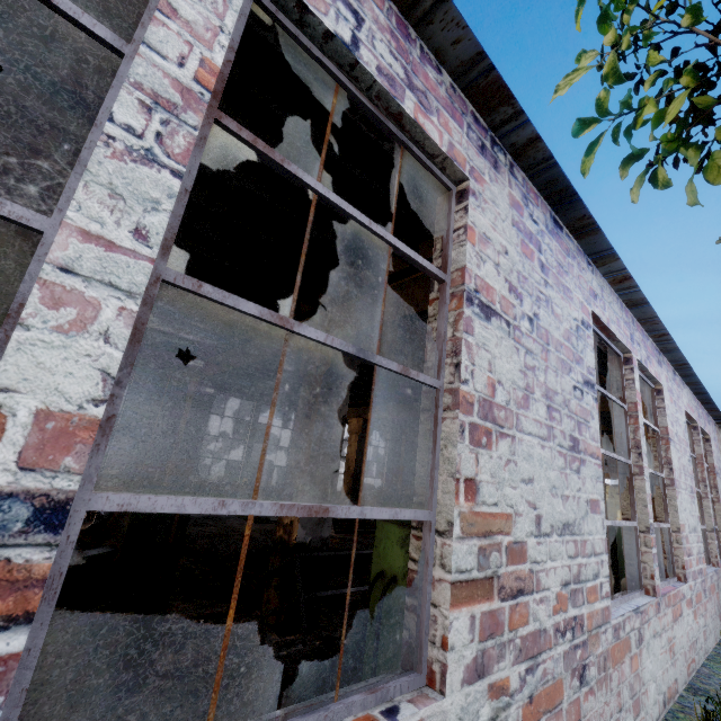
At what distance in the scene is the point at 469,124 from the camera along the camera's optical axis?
281 centimetres

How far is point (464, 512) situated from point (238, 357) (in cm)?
709

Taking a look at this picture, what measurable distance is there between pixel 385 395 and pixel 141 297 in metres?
11.0

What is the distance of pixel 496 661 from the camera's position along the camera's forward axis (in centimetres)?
208

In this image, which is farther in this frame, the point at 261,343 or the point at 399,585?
the point at 261,343

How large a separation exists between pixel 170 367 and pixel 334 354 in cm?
898

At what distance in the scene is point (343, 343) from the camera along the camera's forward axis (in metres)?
1.81

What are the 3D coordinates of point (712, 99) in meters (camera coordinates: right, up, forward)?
(1.81, 1.34, 1.86)

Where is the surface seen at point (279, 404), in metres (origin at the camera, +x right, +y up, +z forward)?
(-3.36, -1.86, 15.03)

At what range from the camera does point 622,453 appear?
5062 mm

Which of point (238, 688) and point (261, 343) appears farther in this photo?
point (261, 343)

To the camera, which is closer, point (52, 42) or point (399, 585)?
point (399, 585)

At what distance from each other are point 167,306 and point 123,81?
20.3 feet

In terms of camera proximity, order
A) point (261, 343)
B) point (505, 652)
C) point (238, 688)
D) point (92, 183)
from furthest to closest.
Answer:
point (261, 343), point (238, 688), point (505, 652), point (92, 183)

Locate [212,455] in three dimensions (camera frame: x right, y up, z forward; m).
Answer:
(-9.26, -5.95, 22.53)

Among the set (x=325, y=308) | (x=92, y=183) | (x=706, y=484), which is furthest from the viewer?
(x=706, y=484)

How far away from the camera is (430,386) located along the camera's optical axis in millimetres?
2275

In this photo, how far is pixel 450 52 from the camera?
255cm

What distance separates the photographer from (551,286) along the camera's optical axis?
3.50 meters

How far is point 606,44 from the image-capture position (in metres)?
1.75

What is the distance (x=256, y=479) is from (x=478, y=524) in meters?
11.8

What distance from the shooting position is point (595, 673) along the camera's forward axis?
294 cm

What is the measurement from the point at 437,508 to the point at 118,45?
99.4 inches
